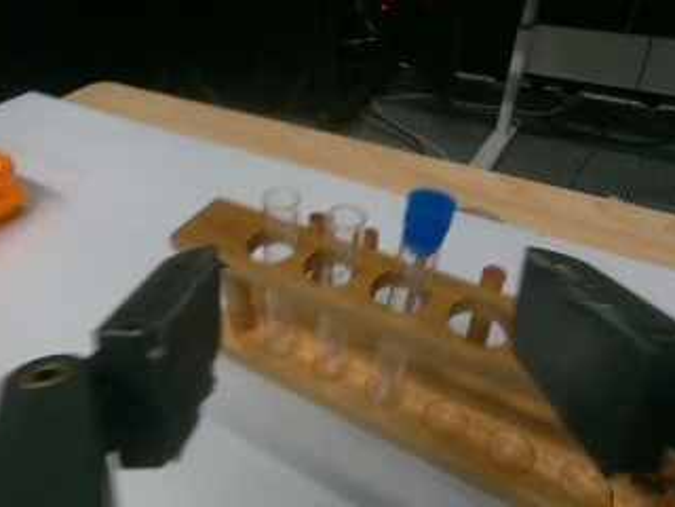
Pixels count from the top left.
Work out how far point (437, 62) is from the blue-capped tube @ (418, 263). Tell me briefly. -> Roughly 167.6 cm.
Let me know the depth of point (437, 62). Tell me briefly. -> 165.5 cm, roughly.
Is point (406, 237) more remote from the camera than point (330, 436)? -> Nope
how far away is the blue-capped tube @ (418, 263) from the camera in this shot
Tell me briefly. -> I'd say 16.4 cm.
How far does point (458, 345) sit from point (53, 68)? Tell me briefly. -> Close to 137.3 cm.
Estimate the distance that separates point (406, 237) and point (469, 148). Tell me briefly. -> They're about 159.4 cm apart.
